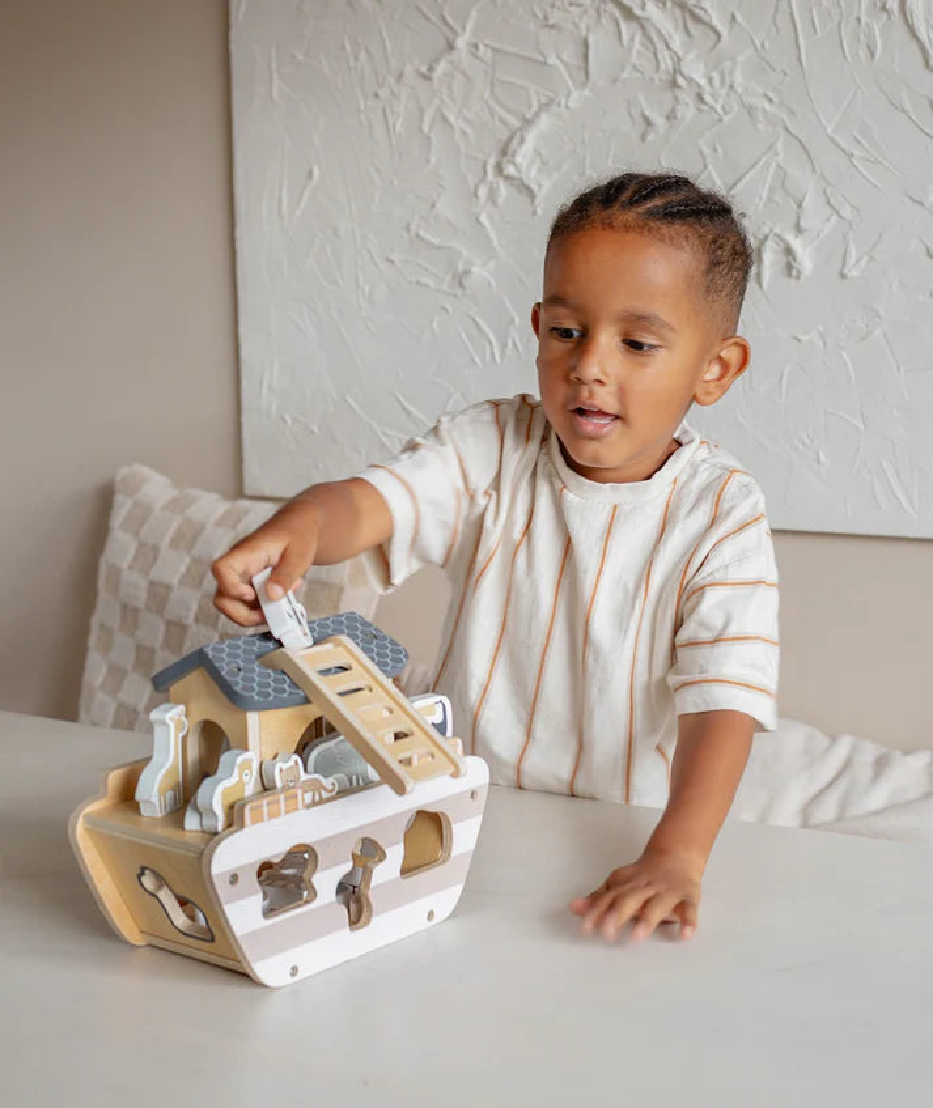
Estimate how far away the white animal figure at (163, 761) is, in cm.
75.7
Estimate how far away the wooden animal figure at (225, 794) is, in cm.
72.3
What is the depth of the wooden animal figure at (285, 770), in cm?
74.9
